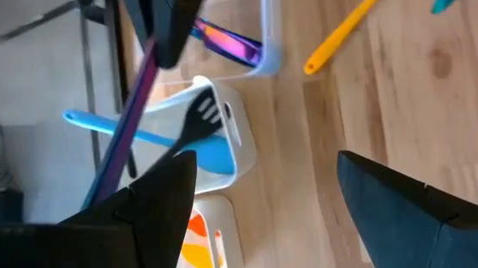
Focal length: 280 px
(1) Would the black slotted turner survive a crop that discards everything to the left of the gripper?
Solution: no
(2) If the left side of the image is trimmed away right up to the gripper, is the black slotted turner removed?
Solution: yes
